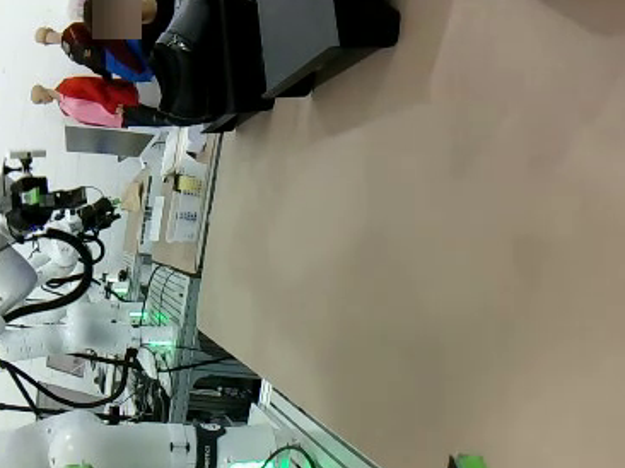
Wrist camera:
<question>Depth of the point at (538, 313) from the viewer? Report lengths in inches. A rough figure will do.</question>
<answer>14 inches.</answer>
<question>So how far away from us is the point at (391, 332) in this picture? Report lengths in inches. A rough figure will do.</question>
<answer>20 inches.</answer>
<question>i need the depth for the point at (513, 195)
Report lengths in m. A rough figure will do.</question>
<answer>0.40 meters.</answer>
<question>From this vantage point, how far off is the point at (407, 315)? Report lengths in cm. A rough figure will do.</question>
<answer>50 centimeters.</answer>
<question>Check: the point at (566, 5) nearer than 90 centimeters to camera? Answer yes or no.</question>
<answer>Yes.</answer>
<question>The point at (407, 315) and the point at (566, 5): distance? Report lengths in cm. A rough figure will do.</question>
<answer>27 centimeters.</answer>
